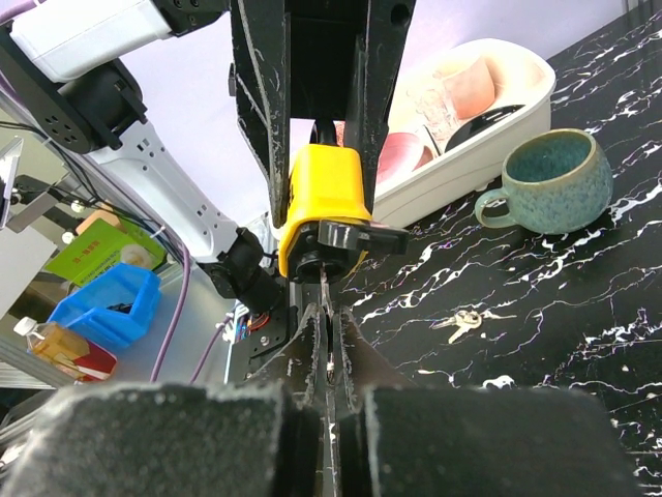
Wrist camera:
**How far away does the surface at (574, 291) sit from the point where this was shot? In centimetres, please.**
Somewhere near 40.6 centimetres.

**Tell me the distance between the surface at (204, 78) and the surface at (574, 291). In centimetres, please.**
Roughly 69.0 centimetres.

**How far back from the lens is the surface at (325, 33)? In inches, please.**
Maybe 6.9 inches.

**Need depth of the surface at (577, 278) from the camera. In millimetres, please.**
Roughly 414 millimetres.

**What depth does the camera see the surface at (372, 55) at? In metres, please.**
0.153 metres or so.

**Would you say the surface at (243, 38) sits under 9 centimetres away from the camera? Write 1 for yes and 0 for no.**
0

